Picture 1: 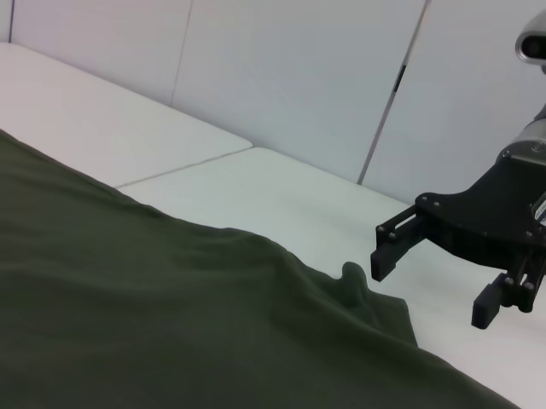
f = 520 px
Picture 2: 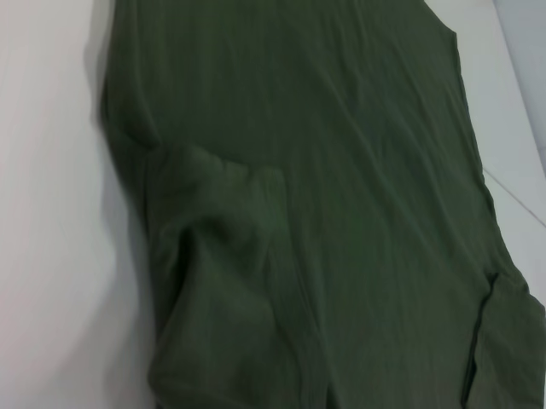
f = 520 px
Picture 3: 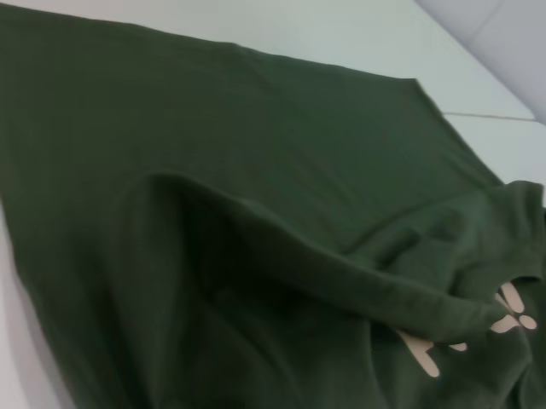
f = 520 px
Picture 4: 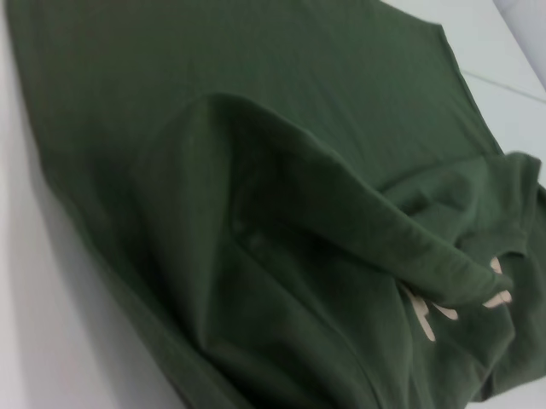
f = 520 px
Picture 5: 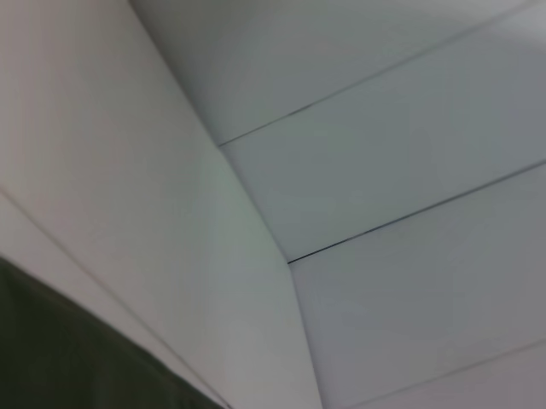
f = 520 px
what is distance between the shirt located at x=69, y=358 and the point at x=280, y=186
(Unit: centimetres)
Approx. 79.8 centimetres.
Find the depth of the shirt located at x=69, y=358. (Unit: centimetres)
Approx. 33.2 centimetres.
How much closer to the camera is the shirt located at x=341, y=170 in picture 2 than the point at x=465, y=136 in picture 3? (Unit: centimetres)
27.0 centimetres.
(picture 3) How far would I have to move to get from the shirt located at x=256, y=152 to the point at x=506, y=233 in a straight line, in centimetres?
Approx. 25.4 centimetres.
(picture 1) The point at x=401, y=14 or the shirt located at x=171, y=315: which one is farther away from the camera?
The point at x=401, y=14.
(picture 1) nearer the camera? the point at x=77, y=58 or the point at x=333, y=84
The point at x=333, y=84.
